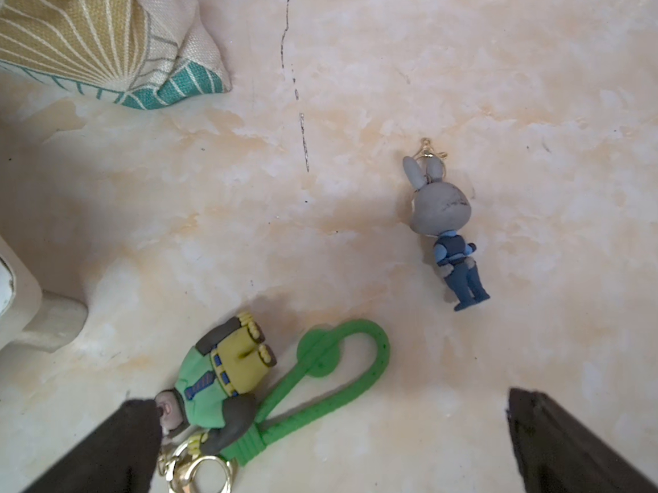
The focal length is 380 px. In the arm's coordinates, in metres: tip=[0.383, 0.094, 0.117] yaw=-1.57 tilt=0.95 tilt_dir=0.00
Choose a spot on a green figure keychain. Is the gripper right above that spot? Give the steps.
Green figure keychain: pixel (231, 381)
Where the gripper would land: (335, 427)
Offset right in the image ≈ -0.049 m
Offset up in the image ≈ 0.018 m
Image right, in the arm's axes = (cos(yaw), sin(yaw)) = (cos(-1.57), sin(-1.57)) = (0.001, -1.000)
Image up, in the arm's axes = (-sin(yaw), cos(yaw)) = (1.000, 0.001)
Move = offset right * image right + offset up * image up = -0.049 * (0.001, -1.000) + 0.018 * (1.000, 0.001) = (0.018, 0.049) m
Goal = tip + move = (0.383, 0.094) + (0.018, 0.049) = (0.401, 0.143) m
Distance to move = sqrt(0.018^2 + 0.049^2) = 0.052 m
Lined up (within 0.02 m)? 0.052 >= 0.02, so no
